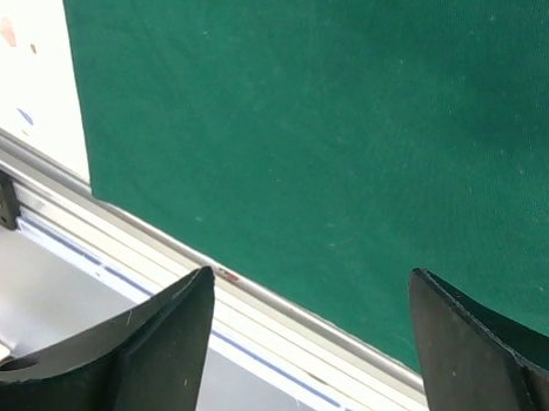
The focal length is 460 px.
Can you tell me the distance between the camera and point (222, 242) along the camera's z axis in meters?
0.305

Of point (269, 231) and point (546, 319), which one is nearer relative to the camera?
point (546, 319)

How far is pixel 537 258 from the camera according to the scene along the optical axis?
0.645 feet

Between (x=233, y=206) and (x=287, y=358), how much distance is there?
15.5cm

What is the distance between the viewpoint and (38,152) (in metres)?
0.350

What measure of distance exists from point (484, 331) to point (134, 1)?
20.9 centimetres

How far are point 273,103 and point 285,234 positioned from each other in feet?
0.271

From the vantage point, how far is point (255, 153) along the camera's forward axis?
0.243 metres

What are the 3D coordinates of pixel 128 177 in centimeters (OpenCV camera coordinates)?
(-9.5, -1.8, 31.2)

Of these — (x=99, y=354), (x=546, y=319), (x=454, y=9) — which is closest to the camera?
(x=99, y=354)

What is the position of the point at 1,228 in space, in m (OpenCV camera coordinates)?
(-0.260, 0.022, 0.462)

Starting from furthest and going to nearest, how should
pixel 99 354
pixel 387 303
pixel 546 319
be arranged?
pixel 387 303 > pixel 546 319 > pixel 99 354

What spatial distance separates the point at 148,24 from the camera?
0.226 meters

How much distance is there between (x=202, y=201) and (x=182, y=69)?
85mm

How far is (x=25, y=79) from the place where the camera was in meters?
0.302

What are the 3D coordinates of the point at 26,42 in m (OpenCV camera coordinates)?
(-0.141, -0.093, 0.279)

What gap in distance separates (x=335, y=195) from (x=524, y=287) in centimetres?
10.1

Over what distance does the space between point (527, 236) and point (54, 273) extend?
43.1 centimetres

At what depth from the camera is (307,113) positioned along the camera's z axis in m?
0.212

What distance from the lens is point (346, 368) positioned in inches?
13.13

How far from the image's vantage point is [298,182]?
24.1 cm

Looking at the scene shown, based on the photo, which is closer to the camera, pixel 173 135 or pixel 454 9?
pixel 454 9

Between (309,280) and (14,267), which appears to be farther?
(14,267)
